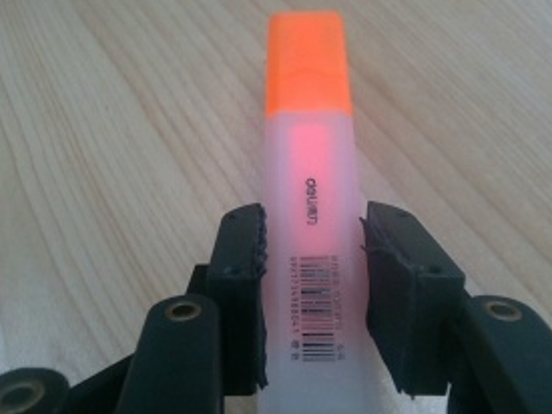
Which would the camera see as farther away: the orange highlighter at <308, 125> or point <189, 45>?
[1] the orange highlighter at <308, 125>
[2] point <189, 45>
2
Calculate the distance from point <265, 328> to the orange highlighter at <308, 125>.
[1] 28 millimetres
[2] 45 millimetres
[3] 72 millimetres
2
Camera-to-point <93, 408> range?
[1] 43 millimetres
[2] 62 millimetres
2
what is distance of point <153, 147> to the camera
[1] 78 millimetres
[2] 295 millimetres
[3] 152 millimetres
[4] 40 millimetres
3
